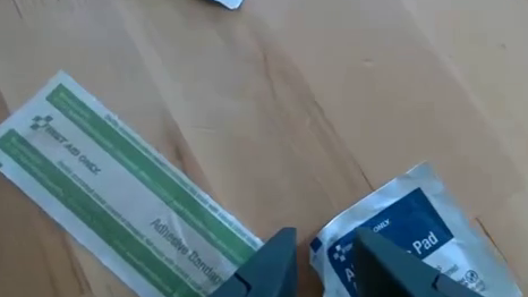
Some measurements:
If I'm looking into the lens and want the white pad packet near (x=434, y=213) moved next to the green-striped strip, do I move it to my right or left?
right

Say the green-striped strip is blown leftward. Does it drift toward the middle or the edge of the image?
the edge

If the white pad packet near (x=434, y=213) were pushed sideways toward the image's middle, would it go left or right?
left

